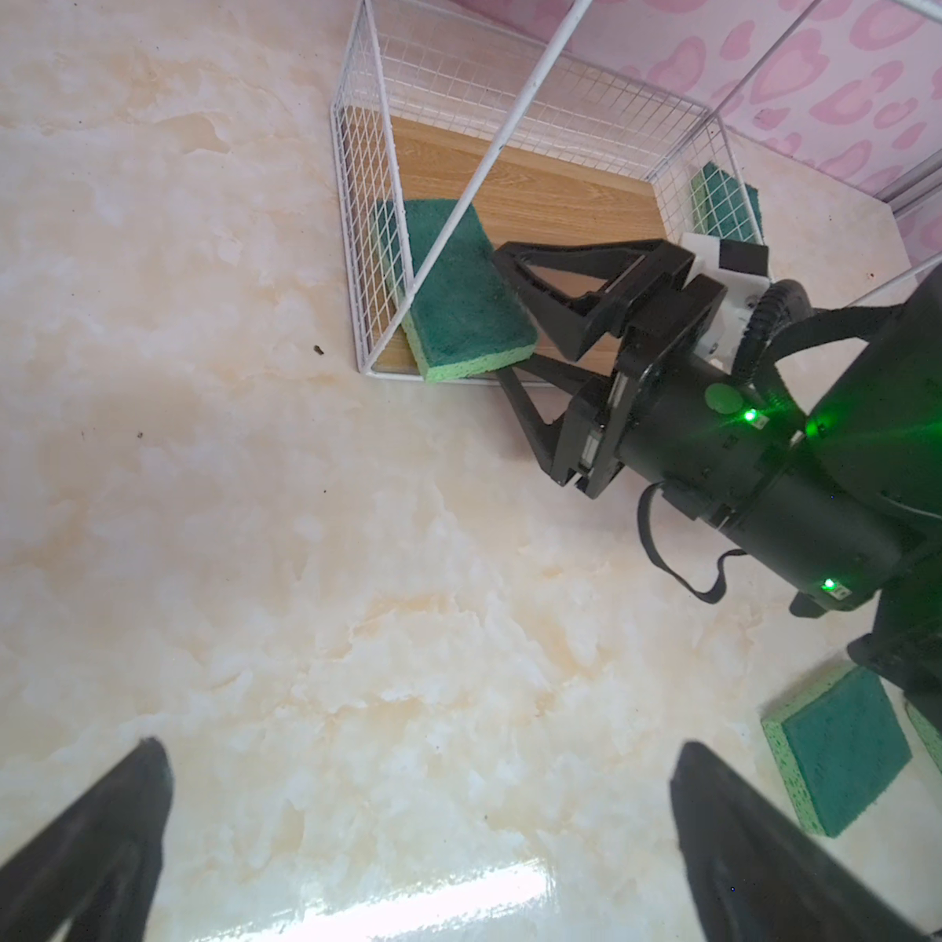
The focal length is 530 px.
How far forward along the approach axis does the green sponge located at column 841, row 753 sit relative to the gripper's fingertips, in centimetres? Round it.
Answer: 18 cm.
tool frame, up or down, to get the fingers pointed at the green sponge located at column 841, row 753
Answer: Down.
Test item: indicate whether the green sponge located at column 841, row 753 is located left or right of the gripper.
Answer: Right.
